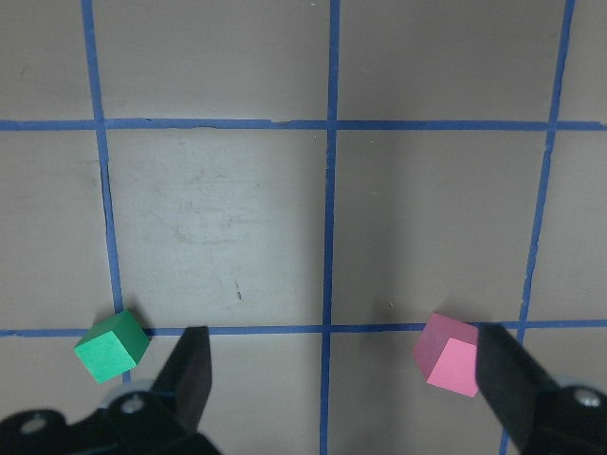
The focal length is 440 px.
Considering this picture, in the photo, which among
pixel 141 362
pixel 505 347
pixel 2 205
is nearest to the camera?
pixel 505 347

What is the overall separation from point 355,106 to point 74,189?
1.013 feet

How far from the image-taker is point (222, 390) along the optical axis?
54.5cm

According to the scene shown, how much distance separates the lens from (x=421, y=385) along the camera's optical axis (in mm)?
559

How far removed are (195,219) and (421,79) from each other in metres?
0.28

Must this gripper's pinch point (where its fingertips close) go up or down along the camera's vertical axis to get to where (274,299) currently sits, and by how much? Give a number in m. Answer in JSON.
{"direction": "down", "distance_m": 0.046}

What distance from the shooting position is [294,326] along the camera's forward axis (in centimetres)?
52.7

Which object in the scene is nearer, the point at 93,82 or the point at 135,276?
the point at 93,82

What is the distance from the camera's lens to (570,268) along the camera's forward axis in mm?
526

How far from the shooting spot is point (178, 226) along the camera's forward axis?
1.597 feet

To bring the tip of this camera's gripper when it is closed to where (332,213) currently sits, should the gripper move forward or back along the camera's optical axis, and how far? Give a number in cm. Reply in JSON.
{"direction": "forward", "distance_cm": 33.3}

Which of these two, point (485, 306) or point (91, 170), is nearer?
point (91, 170)

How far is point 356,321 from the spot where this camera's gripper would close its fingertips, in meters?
0.38

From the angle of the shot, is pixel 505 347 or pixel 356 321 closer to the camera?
pixel 505 347

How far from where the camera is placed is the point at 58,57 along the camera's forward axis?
433 millimetres

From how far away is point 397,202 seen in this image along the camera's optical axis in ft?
1.62

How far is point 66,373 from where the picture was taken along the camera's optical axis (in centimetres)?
52.8

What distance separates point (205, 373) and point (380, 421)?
49.5 cm

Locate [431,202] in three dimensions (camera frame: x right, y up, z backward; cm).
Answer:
(13.3, 2.7, -49.5)

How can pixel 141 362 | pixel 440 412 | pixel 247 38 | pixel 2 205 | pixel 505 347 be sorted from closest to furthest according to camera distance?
pixel 505 347, pixel 247 38, pixel 2 205, pixel 141 362, pixel 440 412

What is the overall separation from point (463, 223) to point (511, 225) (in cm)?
5.7

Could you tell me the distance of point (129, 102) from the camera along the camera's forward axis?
1.473 feet

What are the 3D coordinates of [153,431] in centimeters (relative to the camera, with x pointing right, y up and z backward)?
(-3.2, -4.1, -8.8)

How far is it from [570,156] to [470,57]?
0.525ft

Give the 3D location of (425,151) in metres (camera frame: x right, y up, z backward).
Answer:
(0.123, 0.081, -0.479)

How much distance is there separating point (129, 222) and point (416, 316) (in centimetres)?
34.7

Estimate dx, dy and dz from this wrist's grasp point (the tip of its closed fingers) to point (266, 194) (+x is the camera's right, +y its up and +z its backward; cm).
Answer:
(-6.0, 7.3, -32.3)
